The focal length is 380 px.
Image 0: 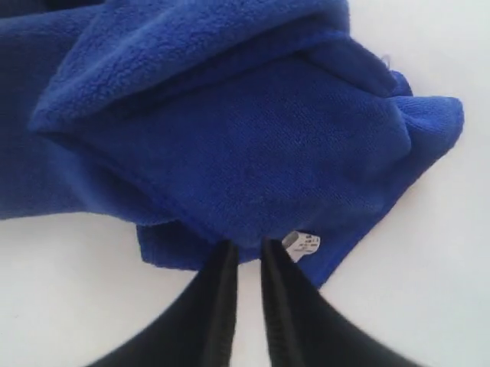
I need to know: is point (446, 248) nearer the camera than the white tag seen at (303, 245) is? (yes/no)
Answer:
No
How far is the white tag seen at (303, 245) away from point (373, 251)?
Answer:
~5.5 centimeters
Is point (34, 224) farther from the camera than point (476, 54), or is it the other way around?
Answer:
Point (476, 54)
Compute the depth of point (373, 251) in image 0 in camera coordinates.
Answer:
~22.8 centimeters
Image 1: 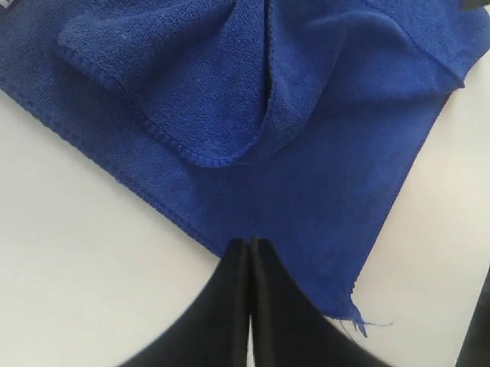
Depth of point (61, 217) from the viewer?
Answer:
~18.9 centimeters
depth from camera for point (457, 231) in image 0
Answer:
~24.4 centimeters
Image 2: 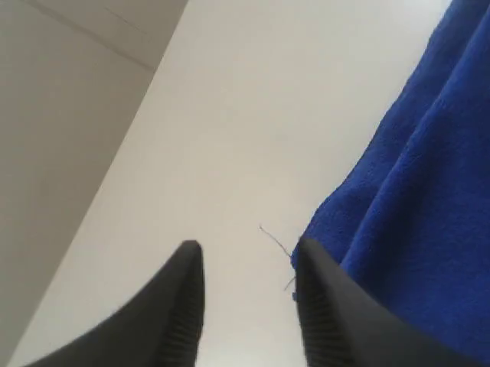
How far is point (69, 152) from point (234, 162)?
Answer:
~29.4 centimeters
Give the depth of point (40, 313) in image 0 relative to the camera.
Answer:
~18.0 centimeters
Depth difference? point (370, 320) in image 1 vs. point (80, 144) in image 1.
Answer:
~9.6 centimeters
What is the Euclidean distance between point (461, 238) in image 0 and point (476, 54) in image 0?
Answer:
~11.9 centimeters
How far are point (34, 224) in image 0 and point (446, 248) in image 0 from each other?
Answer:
~23.8 centimeters
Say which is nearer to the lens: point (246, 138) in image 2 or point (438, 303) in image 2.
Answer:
Point (438, 303) in image 2
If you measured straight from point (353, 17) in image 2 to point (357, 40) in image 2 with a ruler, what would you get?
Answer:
~2.0 centimeters
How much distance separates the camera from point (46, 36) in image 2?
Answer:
~44.1 centimeters
